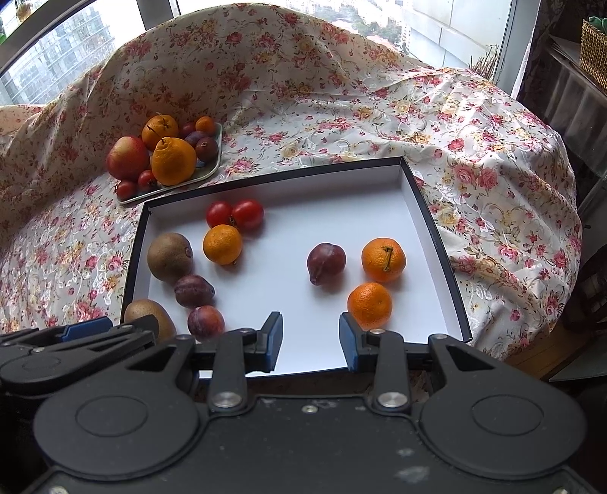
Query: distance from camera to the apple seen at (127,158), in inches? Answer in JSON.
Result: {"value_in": 13.6}
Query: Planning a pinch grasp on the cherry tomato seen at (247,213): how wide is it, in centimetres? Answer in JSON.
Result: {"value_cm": 3.5}
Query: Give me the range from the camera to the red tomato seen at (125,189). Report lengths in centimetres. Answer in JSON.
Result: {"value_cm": 35.9}
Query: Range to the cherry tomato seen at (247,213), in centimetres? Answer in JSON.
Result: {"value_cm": 29.9}
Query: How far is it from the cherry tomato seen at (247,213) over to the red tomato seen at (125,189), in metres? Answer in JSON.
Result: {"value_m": 0.230}
